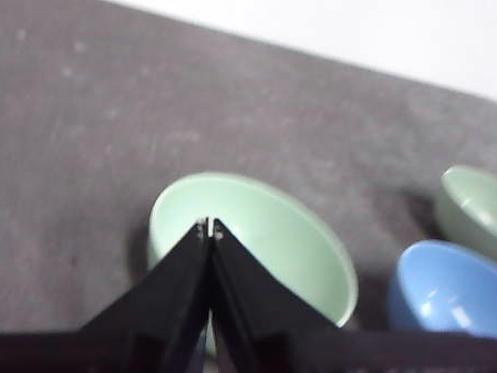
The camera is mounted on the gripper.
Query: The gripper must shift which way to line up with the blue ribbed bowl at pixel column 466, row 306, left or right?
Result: right
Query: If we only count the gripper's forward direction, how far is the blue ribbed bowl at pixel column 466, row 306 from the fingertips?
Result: 22.3 cm
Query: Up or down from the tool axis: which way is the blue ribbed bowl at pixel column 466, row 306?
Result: down
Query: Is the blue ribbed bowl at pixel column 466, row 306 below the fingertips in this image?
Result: yes
